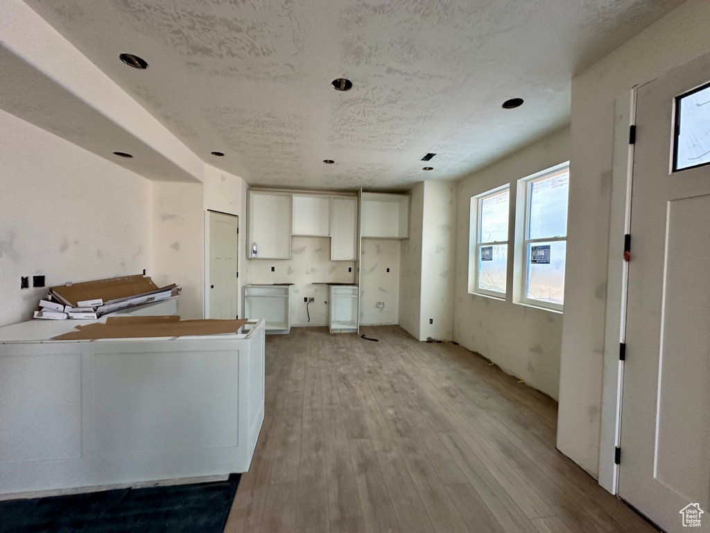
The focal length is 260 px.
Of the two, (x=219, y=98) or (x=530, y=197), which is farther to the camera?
(x=530, y=197)

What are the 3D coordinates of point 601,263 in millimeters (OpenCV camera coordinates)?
(1520, -19, 1630)

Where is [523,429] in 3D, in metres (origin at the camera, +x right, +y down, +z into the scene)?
(1.38, 1.33, 2.16)

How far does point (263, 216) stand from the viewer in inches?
190

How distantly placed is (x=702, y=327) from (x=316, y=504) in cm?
210

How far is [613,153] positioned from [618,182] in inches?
7.5

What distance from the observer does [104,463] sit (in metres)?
1.56

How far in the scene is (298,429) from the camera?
2.12 meters

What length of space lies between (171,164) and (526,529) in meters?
4.00

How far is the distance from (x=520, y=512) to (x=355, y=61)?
9.19 feet

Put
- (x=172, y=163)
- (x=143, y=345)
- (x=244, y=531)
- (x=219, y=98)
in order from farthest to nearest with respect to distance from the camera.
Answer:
(x=172, y=163)
(x=219, y=98)
(x=143, y=345)
(x=244, y=531)

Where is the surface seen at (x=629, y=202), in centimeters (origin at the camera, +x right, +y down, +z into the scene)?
(155, -36, 149)

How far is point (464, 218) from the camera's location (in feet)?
13.4

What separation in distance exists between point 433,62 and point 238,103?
1.50 meters

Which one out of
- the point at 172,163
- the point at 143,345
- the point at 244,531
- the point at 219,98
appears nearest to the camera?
the point at 244,531

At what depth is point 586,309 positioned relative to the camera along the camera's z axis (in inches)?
67.7

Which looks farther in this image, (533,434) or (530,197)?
(530,197)

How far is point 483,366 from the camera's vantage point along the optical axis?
3.43 m

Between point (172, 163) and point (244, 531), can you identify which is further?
point (172, 163)

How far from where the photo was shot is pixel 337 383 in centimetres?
290

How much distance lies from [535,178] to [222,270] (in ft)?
13.9

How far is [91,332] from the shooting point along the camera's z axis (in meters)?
1.64

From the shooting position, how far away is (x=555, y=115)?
2.28 m
